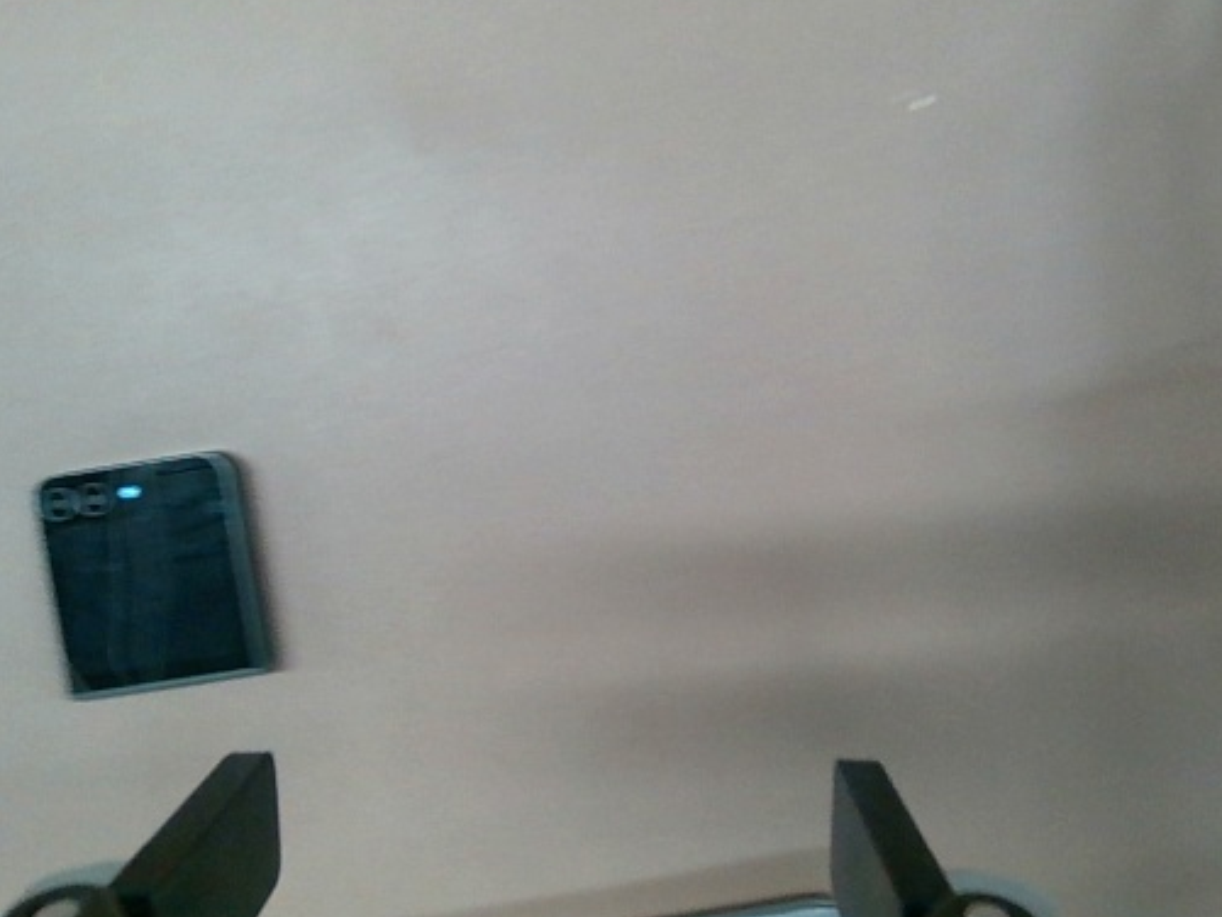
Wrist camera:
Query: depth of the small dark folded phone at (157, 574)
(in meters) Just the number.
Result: 0.353
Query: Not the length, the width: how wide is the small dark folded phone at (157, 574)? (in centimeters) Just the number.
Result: 8.0
